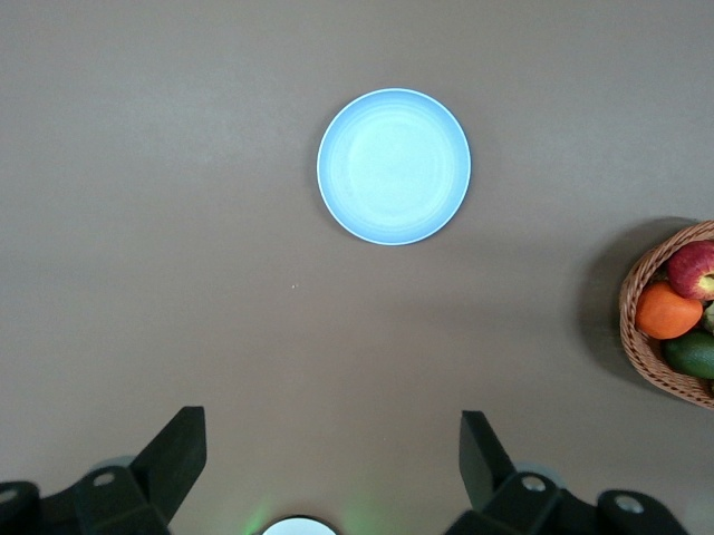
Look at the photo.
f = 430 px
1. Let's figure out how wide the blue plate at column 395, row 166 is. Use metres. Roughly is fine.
0.20 m
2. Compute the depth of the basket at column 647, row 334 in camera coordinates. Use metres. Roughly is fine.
0.60 m
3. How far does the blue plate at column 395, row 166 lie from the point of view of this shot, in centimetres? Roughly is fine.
58 cm
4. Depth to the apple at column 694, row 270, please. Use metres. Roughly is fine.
0.51 m
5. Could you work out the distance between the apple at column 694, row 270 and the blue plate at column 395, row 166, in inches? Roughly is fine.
15 in
